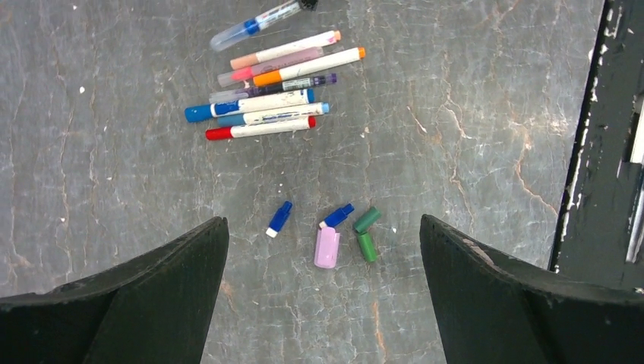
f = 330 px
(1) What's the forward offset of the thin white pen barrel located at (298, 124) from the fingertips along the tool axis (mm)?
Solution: 188 millimeters.
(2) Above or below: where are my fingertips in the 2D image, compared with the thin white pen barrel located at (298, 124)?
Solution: Below.
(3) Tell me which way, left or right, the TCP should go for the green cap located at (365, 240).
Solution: Right.
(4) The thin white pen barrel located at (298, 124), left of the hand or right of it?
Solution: Left.
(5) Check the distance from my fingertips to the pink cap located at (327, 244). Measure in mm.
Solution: 196 millimeters.
